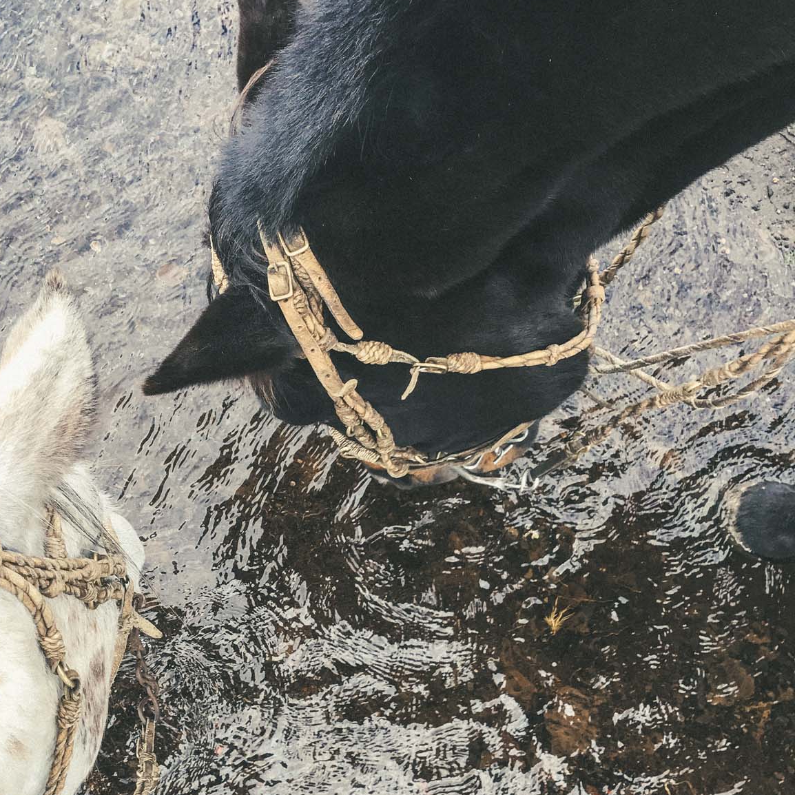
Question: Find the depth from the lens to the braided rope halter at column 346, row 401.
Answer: 104.3 centimetres.

